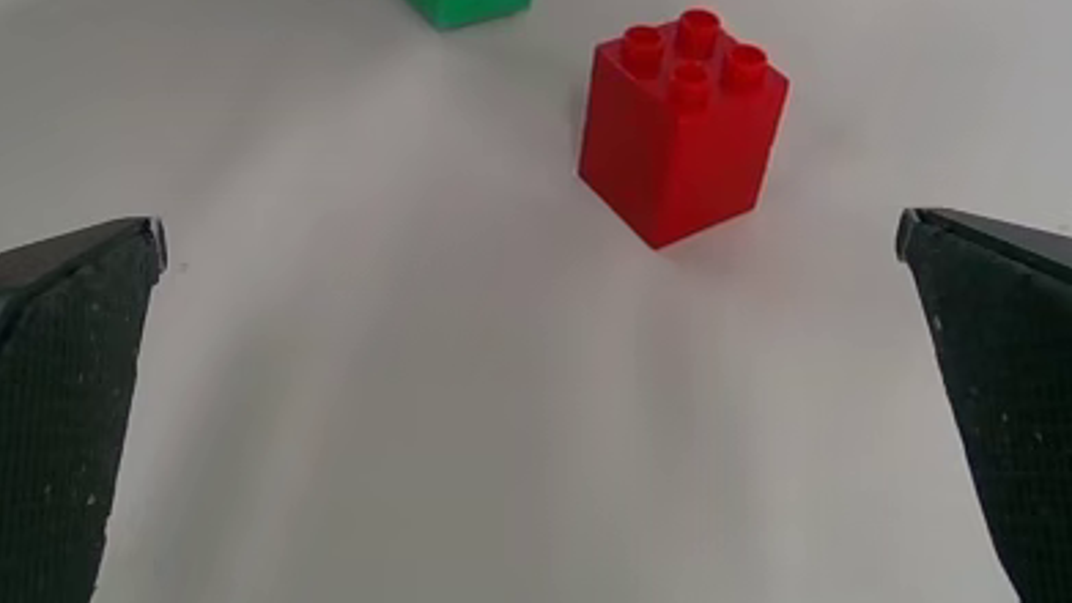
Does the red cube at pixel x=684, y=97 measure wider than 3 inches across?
No.
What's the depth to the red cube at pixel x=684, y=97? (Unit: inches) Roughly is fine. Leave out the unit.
9
